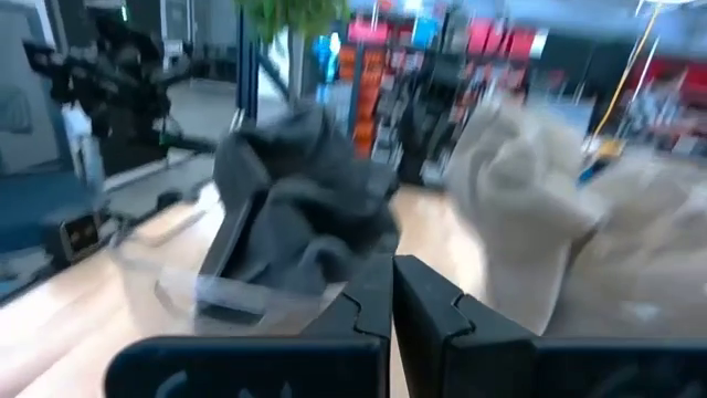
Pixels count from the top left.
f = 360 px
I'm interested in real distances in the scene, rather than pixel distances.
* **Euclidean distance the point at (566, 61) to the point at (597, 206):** 9 feet
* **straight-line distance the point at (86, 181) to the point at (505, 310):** 5 feet
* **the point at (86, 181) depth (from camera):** 4 feet
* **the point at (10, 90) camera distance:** 4 feet
